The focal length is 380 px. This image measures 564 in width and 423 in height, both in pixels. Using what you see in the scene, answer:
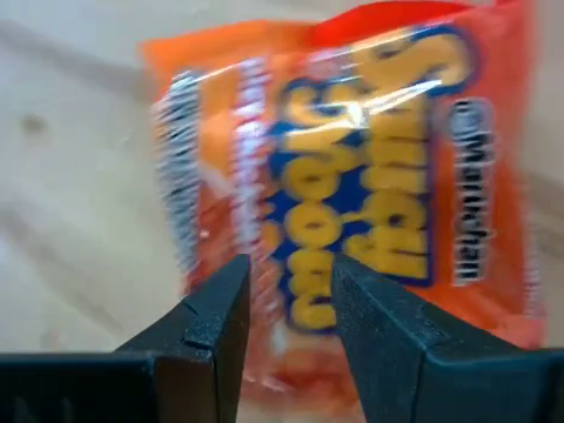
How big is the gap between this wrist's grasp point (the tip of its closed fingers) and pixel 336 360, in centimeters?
2.8

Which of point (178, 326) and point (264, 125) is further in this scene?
point (264, 125)

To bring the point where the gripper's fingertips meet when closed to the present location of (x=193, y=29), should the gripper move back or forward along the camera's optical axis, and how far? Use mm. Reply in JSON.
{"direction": "forward", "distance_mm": 59}

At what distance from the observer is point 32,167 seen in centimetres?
22.8

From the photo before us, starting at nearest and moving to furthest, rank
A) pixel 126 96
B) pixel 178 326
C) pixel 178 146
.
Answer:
pixel 178 326 → pixel 178 146 → pixel 126 96

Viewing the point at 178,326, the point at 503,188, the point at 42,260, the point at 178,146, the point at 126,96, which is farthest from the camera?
the point at 42,260

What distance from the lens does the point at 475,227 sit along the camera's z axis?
0.100m

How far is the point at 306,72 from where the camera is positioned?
0.108m

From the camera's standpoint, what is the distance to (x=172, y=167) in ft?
0.400

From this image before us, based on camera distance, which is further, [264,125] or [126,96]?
[126,96]

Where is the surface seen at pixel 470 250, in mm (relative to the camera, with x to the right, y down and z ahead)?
(49, 10, 101)

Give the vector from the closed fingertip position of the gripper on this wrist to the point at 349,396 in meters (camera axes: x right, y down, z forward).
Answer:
(0.016, 0.039, 0.010)

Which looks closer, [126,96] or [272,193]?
[272,193]

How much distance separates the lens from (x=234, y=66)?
0.117 meters

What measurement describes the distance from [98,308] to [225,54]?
0.166 meters

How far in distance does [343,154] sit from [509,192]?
43 millimetres

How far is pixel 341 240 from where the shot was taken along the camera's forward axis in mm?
105

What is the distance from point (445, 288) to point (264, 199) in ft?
0.177

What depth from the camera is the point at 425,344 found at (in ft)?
0.203

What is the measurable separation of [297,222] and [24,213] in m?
0.213

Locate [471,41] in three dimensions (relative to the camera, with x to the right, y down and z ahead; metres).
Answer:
(0.046, -0.041, 0.094)

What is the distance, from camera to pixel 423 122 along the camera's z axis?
0.096 meters

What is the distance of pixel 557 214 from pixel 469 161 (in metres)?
0.046

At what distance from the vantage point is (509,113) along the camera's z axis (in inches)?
3.82

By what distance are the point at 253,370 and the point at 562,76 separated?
12.8cm

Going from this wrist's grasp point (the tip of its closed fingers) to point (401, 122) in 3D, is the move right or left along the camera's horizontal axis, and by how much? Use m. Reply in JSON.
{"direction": "right", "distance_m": 0.025}

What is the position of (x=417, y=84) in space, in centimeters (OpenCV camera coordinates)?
(3.4, -3.2, 9.6)
